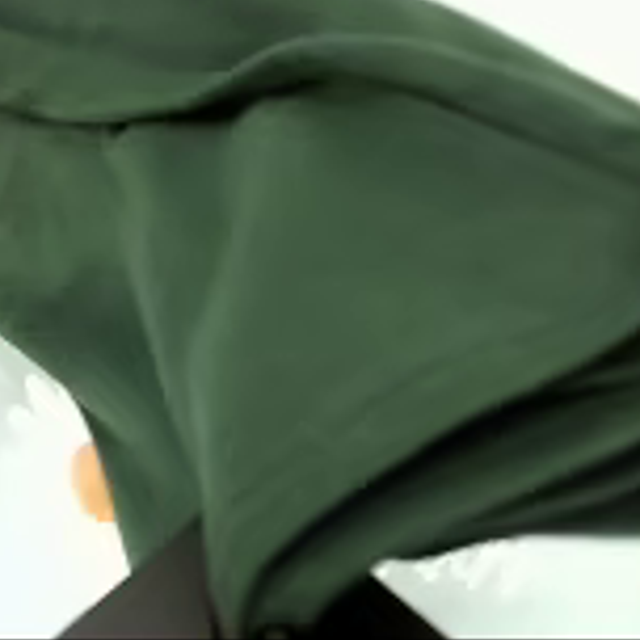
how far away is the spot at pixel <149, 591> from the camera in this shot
14.4 cm.
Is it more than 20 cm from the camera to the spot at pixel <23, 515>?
Yes.
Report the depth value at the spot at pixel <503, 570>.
38.6 cm.
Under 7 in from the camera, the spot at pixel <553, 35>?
No.
